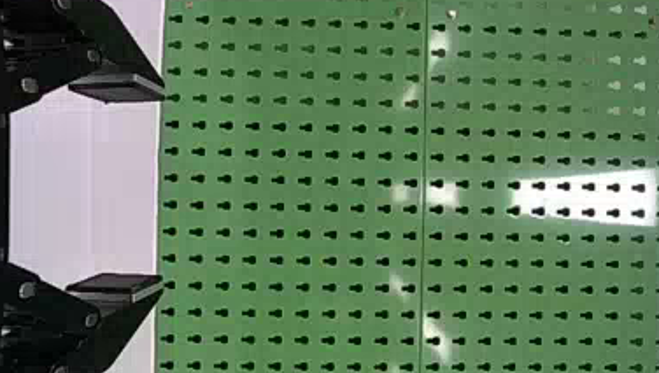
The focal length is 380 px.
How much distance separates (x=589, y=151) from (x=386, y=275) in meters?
0.427

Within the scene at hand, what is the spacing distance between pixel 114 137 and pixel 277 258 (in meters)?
0.341

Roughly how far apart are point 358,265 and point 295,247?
11.6cm

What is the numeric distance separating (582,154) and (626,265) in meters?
0.212

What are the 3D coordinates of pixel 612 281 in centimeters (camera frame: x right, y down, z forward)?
(50.3, 16.8, 67.3)

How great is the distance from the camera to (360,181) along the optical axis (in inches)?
26.46

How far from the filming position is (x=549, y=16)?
67.8 cm

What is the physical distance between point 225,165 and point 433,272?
406 mm

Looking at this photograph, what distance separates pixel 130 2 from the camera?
25.31 inches

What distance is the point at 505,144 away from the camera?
0.670 metres

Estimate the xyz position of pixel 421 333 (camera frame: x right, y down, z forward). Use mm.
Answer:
(160, 256, 658)

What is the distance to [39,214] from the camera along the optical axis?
584 mm

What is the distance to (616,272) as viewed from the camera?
0.673 metres

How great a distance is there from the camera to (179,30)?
0.648 metres

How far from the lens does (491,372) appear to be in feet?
2.171

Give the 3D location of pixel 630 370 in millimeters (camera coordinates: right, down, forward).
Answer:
(533, 326, 671)

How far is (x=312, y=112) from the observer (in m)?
0.656

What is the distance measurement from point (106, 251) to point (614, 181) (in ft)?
2.923
